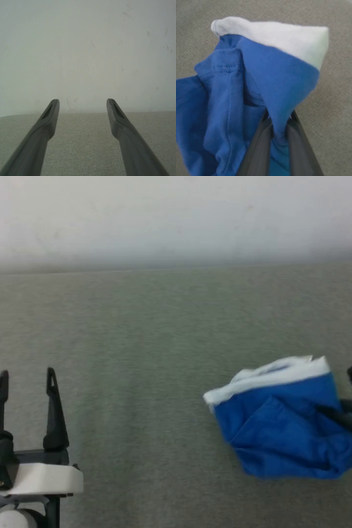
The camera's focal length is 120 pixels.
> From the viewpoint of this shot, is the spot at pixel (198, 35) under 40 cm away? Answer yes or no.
Yes
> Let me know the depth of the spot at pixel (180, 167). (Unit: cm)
The spot at pixel (180, 167) sits about 18.6 cm away.
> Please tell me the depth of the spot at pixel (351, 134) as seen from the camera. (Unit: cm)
Roughly 16.1 cm from the viewpoint.
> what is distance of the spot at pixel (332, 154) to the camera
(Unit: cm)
The depth is 15.8 cm.
